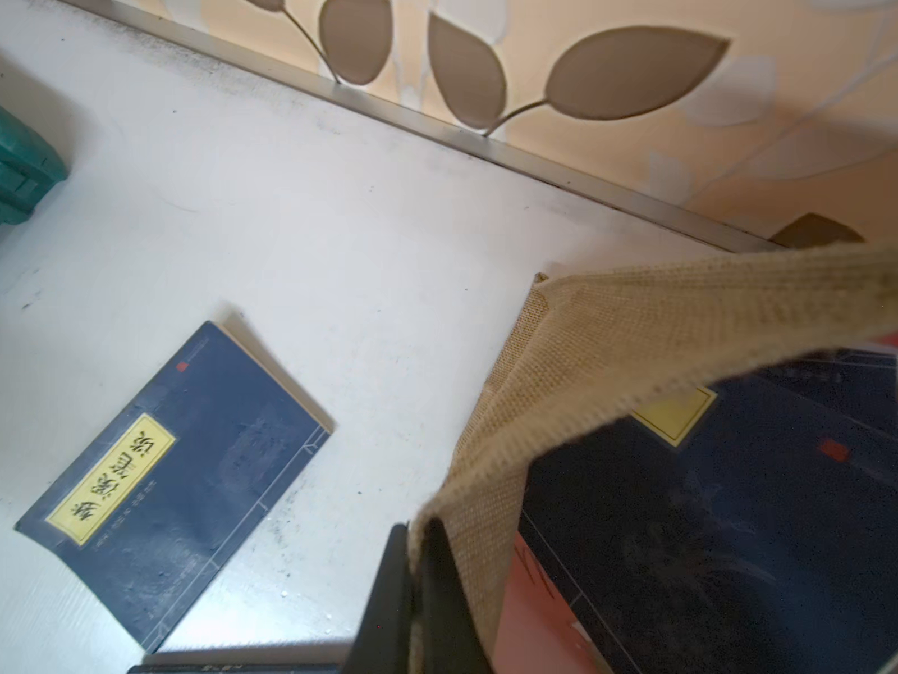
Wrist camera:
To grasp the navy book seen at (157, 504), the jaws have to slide left.
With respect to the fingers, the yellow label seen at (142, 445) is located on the left.
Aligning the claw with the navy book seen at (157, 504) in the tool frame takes 19.1 centimetres left and 14.8 centimetres down.
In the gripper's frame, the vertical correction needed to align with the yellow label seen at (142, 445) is 11.6 centimetres down.
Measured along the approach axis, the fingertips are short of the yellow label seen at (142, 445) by 15.9 centimetres.
